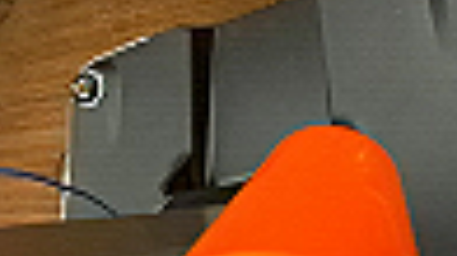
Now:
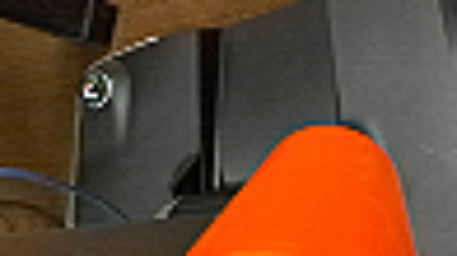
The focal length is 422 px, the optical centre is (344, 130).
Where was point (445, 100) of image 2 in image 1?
[435, 94]
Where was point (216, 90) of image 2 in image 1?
[208, 88]
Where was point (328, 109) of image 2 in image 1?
[319, 104]
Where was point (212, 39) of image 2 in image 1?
[203, 38]
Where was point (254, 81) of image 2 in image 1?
[246, 78]
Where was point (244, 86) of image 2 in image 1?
[236, 83]
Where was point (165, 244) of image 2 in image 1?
[157, 239]
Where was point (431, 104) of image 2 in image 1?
[422, 99]
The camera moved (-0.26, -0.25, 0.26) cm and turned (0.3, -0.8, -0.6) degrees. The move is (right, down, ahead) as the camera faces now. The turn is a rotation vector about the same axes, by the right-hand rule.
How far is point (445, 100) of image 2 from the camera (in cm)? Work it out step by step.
Match in image 1: (435, 94)
Lens distortion: small
Corrected for the turn = (435, 94) rotated by (-0.3, 0.8, 0.6) degrees = (442, 97)
Parallax in x = 442 - 445 = -3 px, too small to triangulate
Depth by eye ~ 41.6 cm
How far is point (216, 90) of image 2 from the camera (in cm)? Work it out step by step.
Match in image 1: (208, 88)
Lens distortion: small
Corrected for the turn = (208, 88) rotated by (-0.3, 0.8, 0.6) degrees = (215, 89)
Parallax in x = 215 - 216 = -1 px, too small to triangulate
Depth by eye ~ 56.6 cm
